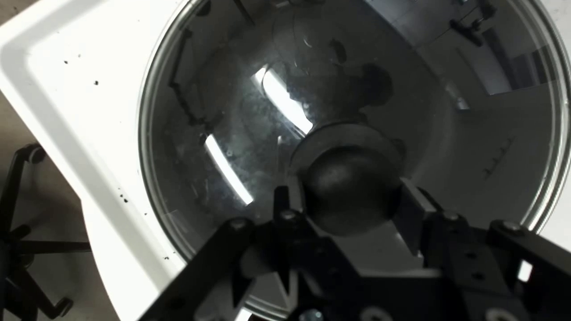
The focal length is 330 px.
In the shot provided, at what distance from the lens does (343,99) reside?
0.29 m

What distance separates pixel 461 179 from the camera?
0.25m

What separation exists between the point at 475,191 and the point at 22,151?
4.797 feet

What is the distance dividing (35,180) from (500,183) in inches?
61.18

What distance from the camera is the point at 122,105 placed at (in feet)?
1.08

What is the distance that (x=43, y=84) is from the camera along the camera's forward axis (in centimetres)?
32.8

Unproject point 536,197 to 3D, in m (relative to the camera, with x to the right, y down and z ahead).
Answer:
(0.151, 0.022, 0.197)

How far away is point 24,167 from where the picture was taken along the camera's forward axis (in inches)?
50.27

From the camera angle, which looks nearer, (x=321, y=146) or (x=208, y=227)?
(x=321, y=146)

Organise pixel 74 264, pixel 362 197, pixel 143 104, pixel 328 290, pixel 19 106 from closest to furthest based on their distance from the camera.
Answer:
pixel 328 290 → pixel 362 197 → pixel 143 104 → pixel 19 106 → pixel 74 264

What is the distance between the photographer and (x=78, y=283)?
143.4cm

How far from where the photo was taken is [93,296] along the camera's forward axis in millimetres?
1447

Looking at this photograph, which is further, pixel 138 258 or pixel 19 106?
pixel 138 258

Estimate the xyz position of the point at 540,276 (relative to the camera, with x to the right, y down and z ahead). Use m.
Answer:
(0.083, 0.037, 0.107)

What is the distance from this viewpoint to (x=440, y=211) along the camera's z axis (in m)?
0.13

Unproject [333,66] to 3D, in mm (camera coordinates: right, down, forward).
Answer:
(41, -83, 283)

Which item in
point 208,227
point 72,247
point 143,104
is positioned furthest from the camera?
point 72,247

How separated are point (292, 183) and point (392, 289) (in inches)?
2.94

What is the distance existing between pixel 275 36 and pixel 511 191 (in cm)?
21.0

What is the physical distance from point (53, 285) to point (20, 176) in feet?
1.81

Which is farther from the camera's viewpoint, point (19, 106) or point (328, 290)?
point (19, 106)

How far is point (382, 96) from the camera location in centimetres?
28.1

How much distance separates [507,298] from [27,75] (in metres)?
0.41
